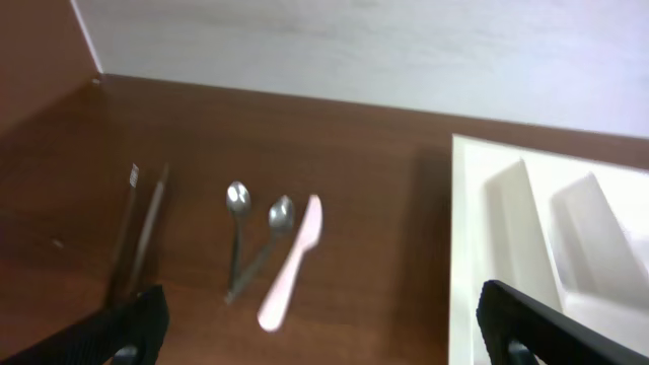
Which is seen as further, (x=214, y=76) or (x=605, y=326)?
(x=214, y=76)

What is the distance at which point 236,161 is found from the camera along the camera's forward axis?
0.47 metres

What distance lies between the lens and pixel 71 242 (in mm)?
356

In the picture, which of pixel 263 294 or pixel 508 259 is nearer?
pixel 263 294

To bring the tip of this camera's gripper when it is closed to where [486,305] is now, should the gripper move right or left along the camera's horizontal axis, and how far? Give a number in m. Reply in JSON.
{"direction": "right", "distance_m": 0.046}

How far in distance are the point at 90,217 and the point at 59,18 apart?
42.3 cm

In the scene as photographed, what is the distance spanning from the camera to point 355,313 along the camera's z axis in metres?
0.31

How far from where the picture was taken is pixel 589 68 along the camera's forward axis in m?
0.52

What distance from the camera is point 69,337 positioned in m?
0.06

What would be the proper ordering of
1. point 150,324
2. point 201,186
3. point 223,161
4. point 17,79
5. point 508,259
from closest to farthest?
1. point 150,324
2. point 508,259
3. point 201,186
4. point 223,161
5. point 17,79

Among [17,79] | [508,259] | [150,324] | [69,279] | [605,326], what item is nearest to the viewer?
[150,324]

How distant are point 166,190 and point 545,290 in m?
0.43

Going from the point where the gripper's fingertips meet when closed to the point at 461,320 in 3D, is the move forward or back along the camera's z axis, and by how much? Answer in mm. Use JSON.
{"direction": "forward", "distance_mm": 164}

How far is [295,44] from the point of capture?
0.57m

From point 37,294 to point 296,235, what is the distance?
25.5 cm

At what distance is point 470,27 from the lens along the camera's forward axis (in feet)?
1.67

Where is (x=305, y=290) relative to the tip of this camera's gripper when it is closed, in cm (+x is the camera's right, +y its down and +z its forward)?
(-1.9, 7.3, 23.2)

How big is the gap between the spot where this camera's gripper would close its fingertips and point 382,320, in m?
0.24

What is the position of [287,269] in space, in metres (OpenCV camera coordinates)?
(-0.040, 0.090, 0.345)

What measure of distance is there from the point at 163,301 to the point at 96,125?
1.824 feet

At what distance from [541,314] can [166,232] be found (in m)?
0.38

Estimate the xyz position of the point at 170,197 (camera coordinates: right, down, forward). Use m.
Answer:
(-0.196, 0.017, 0.416)

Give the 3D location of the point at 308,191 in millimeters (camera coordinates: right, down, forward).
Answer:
(-22, 10, 435)

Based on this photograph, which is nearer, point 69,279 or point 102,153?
point 69,279

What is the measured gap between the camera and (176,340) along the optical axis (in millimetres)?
286

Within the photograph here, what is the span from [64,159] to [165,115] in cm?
16.2

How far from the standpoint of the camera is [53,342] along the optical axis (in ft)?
0.20
